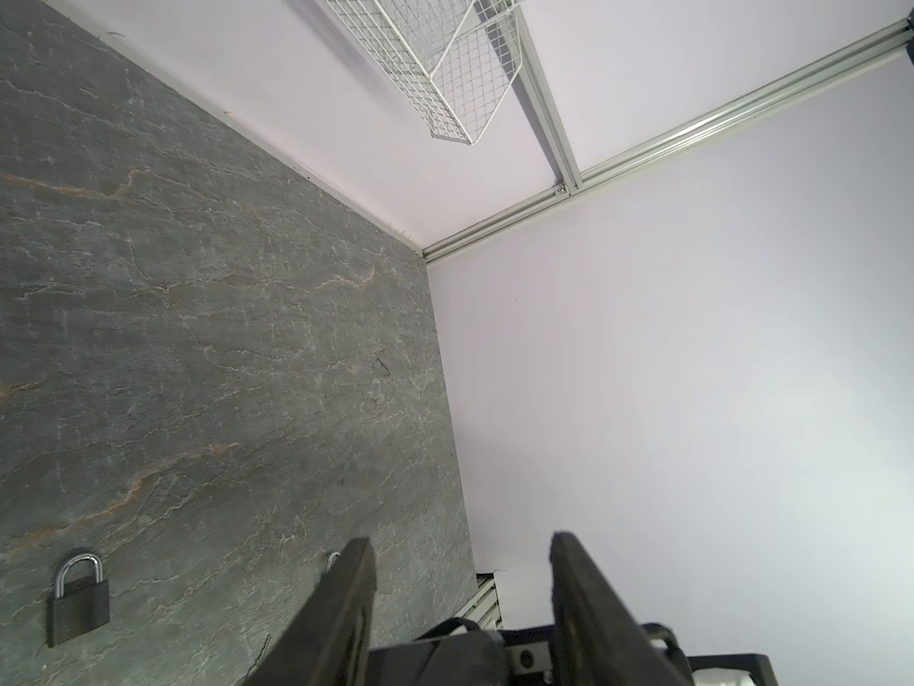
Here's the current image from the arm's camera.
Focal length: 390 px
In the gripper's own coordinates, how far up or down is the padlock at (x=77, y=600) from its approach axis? 0.197 meters down
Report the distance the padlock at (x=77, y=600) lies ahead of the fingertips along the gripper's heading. 0.113 meters
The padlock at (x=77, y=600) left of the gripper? Yes
